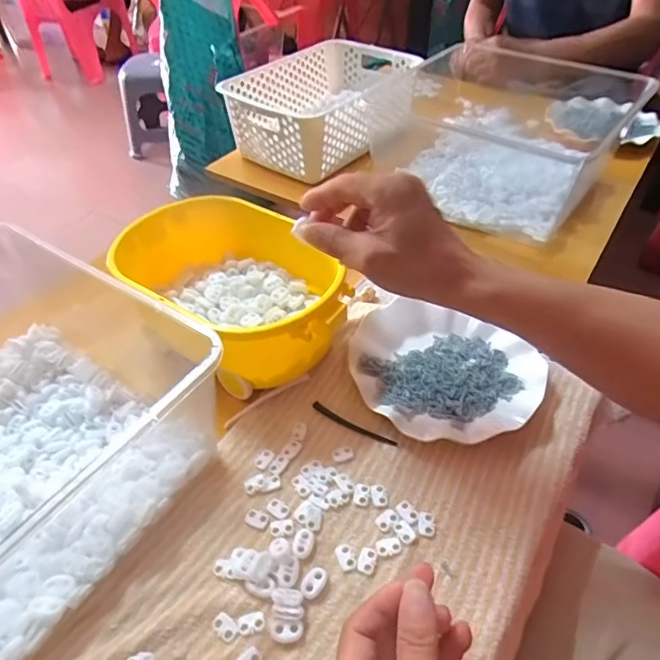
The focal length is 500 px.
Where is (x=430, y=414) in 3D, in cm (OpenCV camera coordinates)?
(9.0, 7.6, 44.5)

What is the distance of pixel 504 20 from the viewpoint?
1217 mm

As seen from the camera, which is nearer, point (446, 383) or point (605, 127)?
point (446, 383)

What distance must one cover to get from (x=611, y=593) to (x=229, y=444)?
13.84 inches

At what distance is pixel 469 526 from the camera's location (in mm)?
392

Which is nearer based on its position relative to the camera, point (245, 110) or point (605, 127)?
point (245, 110)

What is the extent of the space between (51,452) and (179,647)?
0.199 m

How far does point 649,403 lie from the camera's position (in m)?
0.345

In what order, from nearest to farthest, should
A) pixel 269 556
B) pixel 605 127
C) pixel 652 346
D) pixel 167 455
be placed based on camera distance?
pixel 652 346
pixel 269 556
pixel 167 455
pixel 605 127

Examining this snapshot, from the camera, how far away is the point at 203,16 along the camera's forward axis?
4.056ft

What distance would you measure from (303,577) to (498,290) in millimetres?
251

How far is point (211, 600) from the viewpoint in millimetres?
355

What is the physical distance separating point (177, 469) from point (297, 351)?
13.6cm

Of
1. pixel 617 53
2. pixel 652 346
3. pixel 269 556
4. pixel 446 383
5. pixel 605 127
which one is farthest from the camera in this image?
pixel 617 53

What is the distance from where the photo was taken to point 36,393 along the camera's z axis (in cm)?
47.1

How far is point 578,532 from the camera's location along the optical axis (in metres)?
0.447

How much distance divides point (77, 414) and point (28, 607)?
0.165 metres

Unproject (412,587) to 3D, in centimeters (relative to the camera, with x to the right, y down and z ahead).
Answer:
(4.8, 14.8, 28.5)

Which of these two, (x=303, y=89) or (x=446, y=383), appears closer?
(x=446, y=383)

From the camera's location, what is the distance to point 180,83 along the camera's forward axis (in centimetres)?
131.6

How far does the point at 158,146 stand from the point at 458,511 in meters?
1.873

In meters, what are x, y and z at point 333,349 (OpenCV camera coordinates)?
(0.003, 0.021, 0.523)

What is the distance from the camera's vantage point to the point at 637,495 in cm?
87.4
